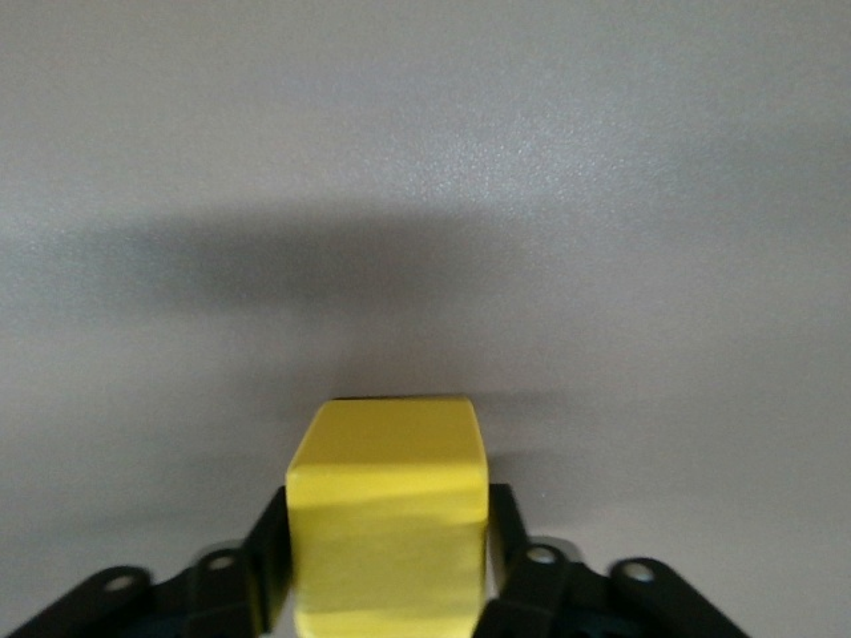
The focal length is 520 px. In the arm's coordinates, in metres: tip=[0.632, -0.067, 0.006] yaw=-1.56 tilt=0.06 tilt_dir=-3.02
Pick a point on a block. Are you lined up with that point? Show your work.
Block: at (387, 504)
Spot straight below the gripper: (394, 508)
Offset right in the picture ≈ 0.000 m
Offset up in the picture ≈ 0.021 m
Picture right, in the arm's axes = (cos(yaw), sin(yaw)) = (cos(-1.56), sin(-1.56)) = (0.011, -1.000)
Picture up, in the arm's axes = (-sin(yaw), cos(yaw)) = (1.000, 0.011)
Move = offset right × picture right + offset up × picture up = 0.000 × (0.011, -1.000) + 0.021 × (1.000, 0.011) = (0.021, 0.000) m
New position = tip + move = (0.632, -0.067) + (0.021, 0.000) = (0.653, -0.067) m
Distance to move = √(0.021² + 0.000²) = 0.021 m
Lined up (within 0.02 m)? 0.021 ≥ 0.02, so no
